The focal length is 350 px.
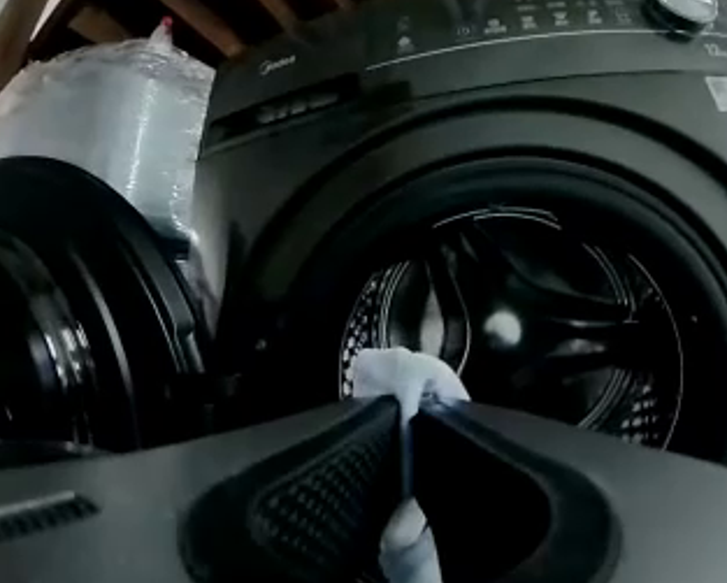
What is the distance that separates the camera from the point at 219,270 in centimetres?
31.7

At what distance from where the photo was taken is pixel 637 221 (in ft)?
0.633

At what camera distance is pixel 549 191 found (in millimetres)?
216

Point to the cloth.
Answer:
[405,377]

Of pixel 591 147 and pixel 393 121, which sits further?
pixel 393 121

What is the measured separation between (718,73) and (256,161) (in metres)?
0.393

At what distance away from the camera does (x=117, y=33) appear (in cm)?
99.1

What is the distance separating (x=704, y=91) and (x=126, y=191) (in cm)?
77.8

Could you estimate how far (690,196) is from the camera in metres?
0.171

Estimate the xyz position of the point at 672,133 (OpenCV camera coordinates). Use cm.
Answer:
(20.7, -10.0, 16.6)

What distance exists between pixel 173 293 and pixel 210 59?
5.057 feet

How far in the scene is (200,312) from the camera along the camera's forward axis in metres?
0.290

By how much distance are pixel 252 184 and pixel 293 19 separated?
62.60 inches

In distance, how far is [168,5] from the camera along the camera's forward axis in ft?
3.144

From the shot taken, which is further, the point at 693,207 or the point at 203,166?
the point at 203,166

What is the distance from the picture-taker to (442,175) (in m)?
0.239

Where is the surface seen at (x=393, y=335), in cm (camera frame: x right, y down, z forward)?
(6.2, 9.4, 74.1)

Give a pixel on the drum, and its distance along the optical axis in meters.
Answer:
(551,298), 0.595 meters

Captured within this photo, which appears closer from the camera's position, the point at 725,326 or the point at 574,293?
the point at 725,326
